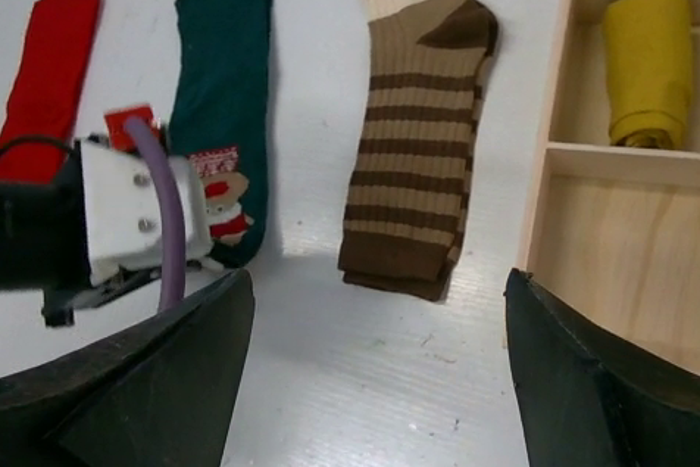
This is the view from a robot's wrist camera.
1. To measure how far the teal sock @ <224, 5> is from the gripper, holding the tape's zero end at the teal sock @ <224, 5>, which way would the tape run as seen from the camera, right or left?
Right.
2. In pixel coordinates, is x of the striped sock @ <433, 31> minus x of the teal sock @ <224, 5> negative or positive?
Positive.
